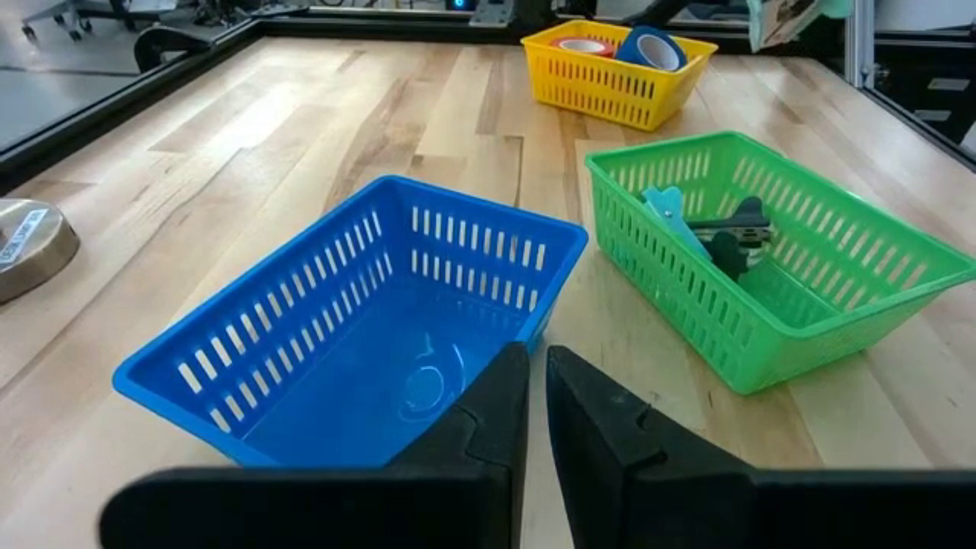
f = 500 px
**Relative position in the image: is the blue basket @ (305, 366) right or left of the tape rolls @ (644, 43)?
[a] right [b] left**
b

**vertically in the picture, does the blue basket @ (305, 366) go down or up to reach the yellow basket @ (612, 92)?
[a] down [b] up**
b

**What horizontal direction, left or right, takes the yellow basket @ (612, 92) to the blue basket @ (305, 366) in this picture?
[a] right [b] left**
b

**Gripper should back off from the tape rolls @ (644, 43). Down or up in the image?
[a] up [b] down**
b

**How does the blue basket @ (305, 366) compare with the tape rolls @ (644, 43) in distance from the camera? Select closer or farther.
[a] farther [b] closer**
b

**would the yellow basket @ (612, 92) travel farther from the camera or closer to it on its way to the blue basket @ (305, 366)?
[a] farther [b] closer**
b

